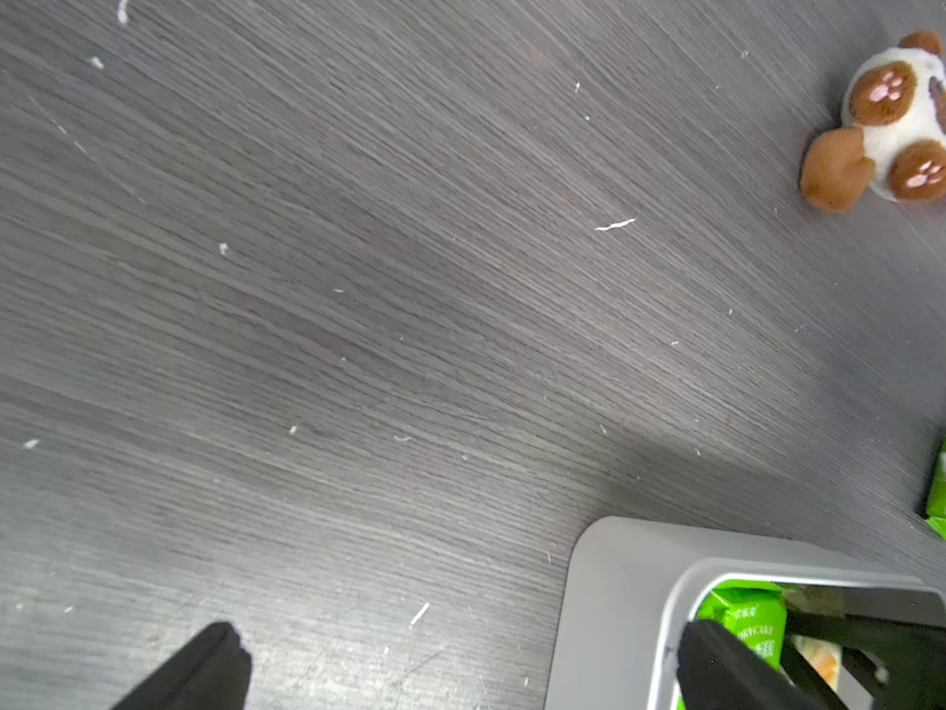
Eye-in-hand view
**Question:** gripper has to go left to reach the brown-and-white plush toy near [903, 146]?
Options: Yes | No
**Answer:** No

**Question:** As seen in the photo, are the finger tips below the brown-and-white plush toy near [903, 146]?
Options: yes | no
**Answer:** yes

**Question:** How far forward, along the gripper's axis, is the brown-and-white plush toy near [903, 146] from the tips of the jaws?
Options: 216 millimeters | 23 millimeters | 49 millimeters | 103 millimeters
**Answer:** 216 millimeters

